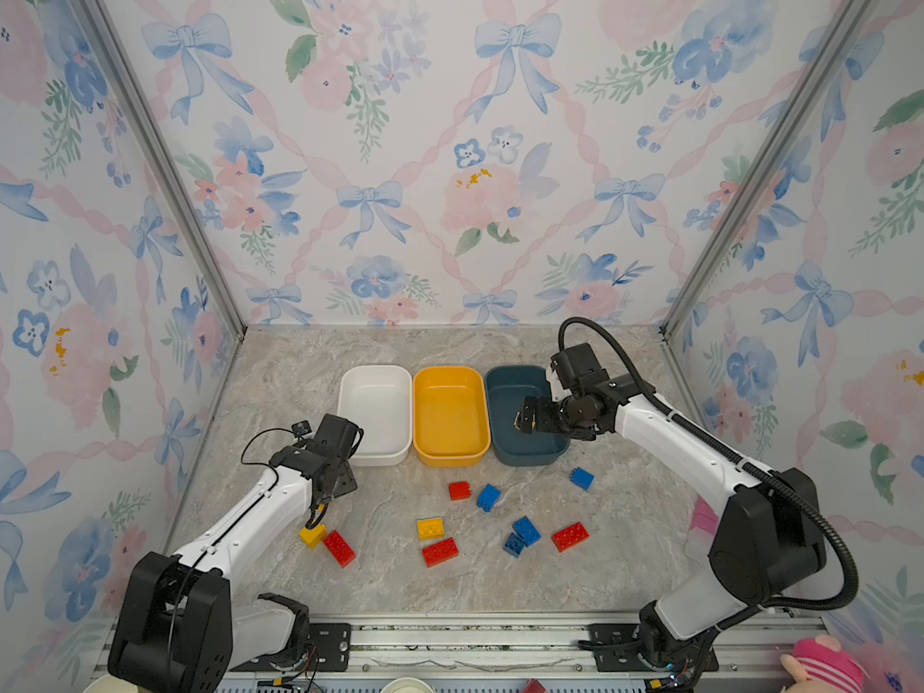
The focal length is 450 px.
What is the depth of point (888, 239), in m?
0.672
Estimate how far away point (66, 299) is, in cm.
65.9
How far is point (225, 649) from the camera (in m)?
0.445
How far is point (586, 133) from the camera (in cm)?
87.9
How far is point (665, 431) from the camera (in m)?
0.550
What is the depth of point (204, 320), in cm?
109.2
